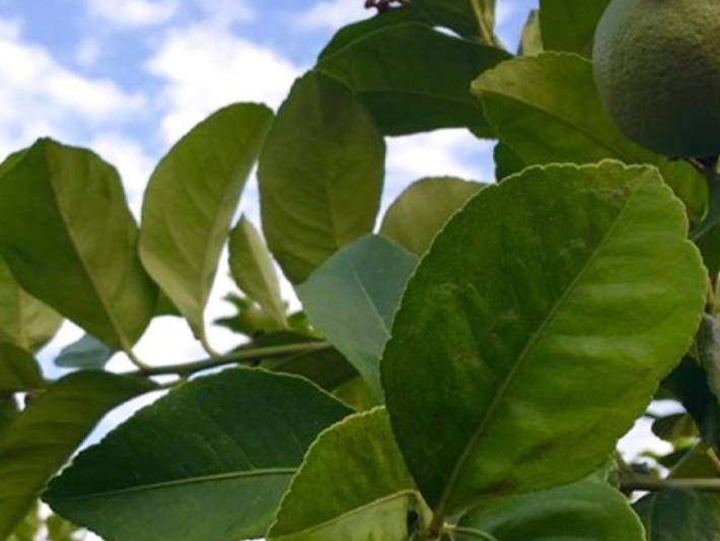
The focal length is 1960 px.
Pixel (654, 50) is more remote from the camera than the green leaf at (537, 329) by 10.8 centimeters.
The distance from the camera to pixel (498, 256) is 47.4 centimeters.
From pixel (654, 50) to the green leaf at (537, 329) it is 14.9 centimeters.
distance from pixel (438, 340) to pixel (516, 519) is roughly 6.4 centimeters
